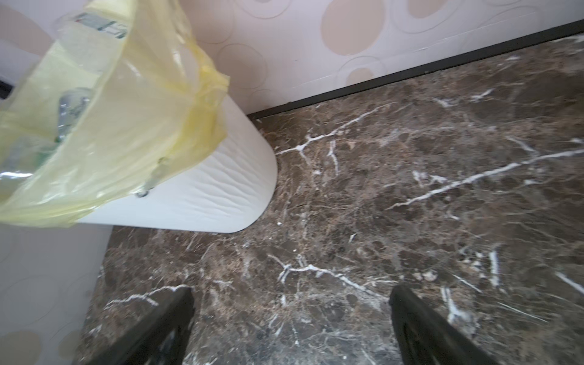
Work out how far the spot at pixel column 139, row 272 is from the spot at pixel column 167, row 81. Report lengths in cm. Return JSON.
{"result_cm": 50.9}
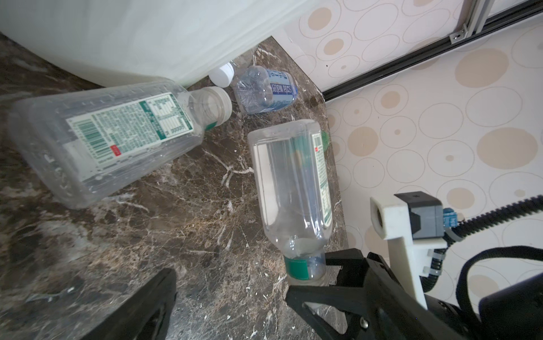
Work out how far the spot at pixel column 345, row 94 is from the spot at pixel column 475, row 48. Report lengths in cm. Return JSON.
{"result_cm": 36.3}
